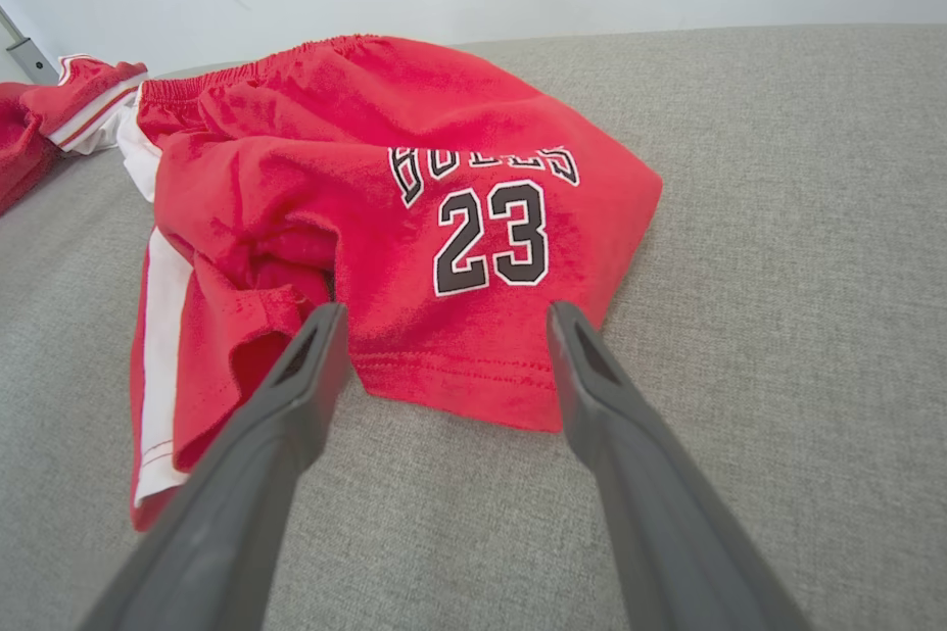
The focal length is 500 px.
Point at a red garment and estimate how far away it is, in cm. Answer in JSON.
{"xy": [371, 164], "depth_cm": 16.7}
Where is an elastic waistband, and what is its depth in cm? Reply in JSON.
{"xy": [167, 93], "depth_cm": 30.7}
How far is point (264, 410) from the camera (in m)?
0.078
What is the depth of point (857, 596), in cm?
11.5
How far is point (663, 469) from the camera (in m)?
0.068
